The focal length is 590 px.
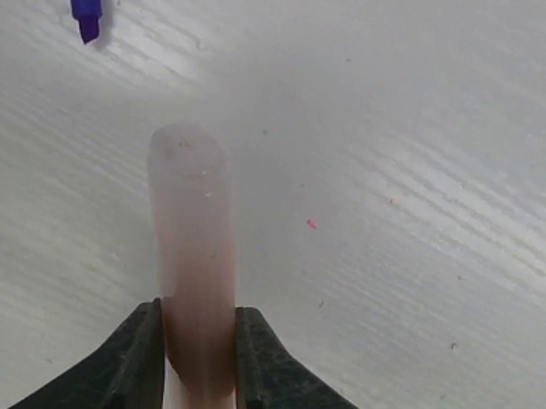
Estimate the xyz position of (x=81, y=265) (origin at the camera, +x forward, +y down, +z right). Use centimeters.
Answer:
(17.4, 1.9, -5.9)

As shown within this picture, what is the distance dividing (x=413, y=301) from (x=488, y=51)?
0.076 metres

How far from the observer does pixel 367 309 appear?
0.606 ft

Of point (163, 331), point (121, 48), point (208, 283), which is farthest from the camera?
point (121, 48)

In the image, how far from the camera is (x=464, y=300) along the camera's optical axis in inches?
7.36

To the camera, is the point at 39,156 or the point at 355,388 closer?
the point at 39,156

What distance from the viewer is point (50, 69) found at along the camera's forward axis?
0.165m

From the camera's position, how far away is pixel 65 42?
0.540 ft

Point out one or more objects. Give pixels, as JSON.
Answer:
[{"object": "pale pink pen", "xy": [192, 229]}]

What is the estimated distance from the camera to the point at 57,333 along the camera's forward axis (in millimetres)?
177

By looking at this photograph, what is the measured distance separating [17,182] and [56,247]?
23 millimetres

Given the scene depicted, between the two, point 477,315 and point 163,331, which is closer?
point 163,331

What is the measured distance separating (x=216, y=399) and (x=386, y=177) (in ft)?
0.275

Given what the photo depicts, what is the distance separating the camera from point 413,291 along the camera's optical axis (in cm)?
18.5

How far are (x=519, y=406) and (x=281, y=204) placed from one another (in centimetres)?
10.5

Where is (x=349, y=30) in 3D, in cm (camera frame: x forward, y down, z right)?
(17.1, -4.9, 2.1)

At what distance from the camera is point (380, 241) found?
182mm

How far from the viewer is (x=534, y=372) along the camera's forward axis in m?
0.193
